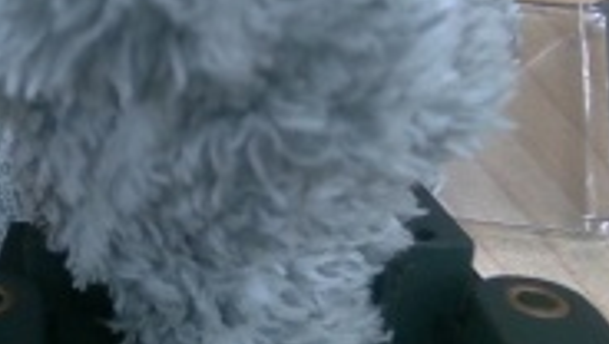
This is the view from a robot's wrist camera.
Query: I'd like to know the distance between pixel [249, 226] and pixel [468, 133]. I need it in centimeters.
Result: 2.2 centimetres
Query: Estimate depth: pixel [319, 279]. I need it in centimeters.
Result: 7.5 centimetres
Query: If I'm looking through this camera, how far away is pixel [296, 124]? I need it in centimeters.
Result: 6.6 centimetres
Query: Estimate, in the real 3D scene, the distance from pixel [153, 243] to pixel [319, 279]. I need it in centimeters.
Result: 1.7 centimetres
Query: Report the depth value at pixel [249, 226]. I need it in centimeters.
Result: 7.0 centimetres
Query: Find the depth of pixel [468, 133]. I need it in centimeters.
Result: 7.3 centimetres
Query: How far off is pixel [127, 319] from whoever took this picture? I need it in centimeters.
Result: 7.5 centimetres
